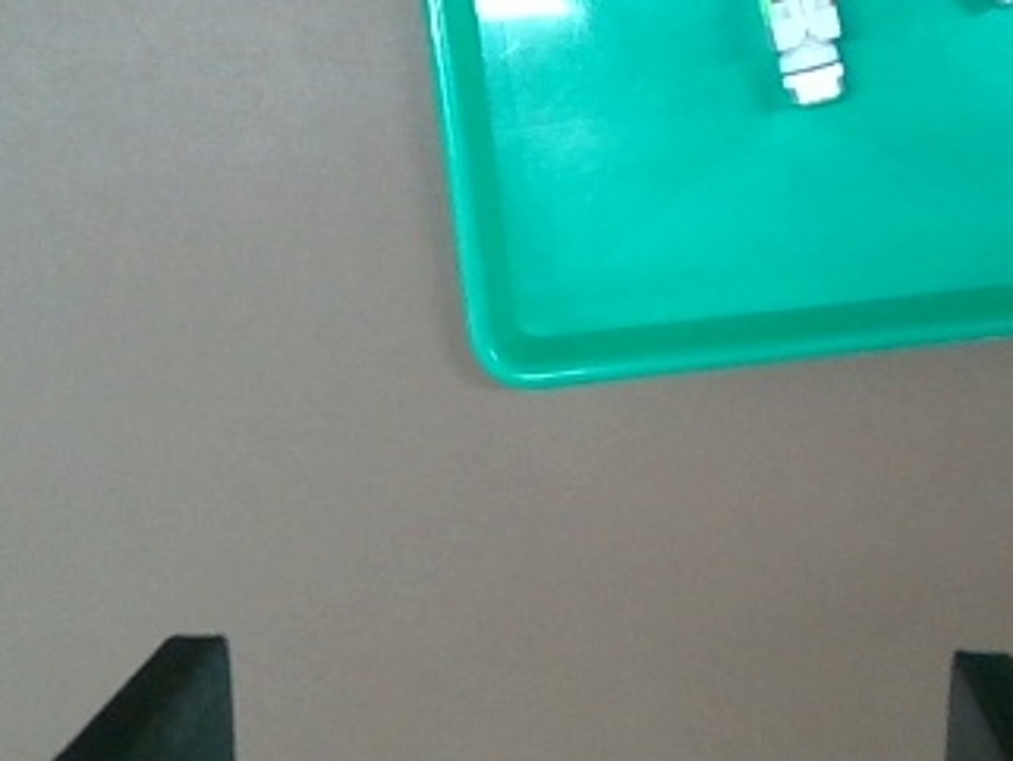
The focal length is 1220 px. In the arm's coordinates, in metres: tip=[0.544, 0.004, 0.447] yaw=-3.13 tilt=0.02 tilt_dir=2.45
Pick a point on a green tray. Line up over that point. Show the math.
Green tray: pixel (504, 331)
Where the gripper would land: (631, 293)
Gap right in the image ~ -0.063 m
Gap up in the image ~ -0.016 m
Image right, in the arm's axes = (cos(yaw), sin(yaw)) = (cos(-3.13), sin(-3.13)) = (-1.000, -0.012)
Image up, in the arm's axes = (-sin(yaw), cos(yaw)) = (0.012, -1.000)
Move = gap right * image right + gap up * image up = -0.063 * (-1.000, -0.012) + (-0.016) * (0.012, -1.000) = (0.063, 0.017) m
Target = tip + move = (0.544, 0.004) + (0.063, 0.017) = (0.607, 0.021) m
Length of the move = sqrt(0.063**2 + 0.017**2) = 0.065 m
Already lined up (within 0.02 m)? 0.065 >= 0.02, so no
